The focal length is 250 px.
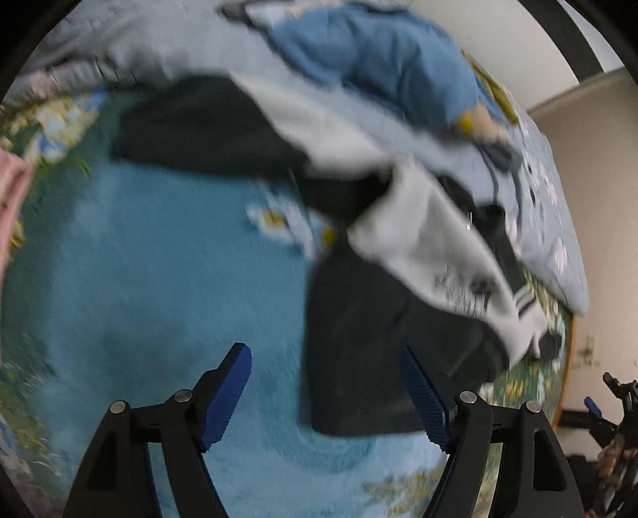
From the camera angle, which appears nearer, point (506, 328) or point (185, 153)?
point (185, 153)

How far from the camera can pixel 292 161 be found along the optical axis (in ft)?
0.75

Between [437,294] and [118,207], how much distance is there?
0.36 metres

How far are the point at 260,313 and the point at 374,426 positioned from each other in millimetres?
164

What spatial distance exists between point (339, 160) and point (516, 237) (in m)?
0.37

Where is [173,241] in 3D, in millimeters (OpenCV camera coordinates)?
(-136, -18, 200)

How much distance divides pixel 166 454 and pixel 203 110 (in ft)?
0.91

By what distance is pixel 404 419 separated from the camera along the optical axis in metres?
0.21

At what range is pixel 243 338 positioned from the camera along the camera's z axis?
0.20 m

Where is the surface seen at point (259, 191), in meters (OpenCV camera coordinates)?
(-0.061, -0.070, 0.239)

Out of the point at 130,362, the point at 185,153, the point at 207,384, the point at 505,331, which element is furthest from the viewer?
the point at 505,331

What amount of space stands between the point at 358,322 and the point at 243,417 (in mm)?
145

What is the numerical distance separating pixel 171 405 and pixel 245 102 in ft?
0.87

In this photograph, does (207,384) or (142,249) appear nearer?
(207,384)

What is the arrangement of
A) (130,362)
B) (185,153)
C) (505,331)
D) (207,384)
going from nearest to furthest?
(207,384) → (130,362) → (185,153) → (505,331)

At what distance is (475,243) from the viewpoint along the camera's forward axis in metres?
0.24

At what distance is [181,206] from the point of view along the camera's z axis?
8.21 inches

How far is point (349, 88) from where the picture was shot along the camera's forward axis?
0.862ft

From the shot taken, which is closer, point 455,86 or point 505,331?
point 455,86

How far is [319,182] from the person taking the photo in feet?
0.82

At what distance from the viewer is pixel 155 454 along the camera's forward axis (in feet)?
0.46

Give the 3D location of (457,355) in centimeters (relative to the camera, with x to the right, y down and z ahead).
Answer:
(16.6, 11.4, 24.4)

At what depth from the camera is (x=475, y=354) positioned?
0.26 meters
